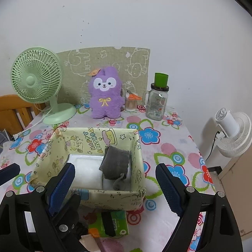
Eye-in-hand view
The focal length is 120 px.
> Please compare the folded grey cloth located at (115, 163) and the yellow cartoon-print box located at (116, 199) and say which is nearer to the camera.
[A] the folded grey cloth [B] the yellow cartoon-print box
B
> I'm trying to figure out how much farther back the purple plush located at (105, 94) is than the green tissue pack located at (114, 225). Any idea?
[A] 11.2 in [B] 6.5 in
A
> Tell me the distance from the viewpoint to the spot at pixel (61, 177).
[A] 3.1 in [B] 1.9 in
A
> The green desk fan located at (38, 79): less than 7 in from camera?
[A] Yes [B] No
B
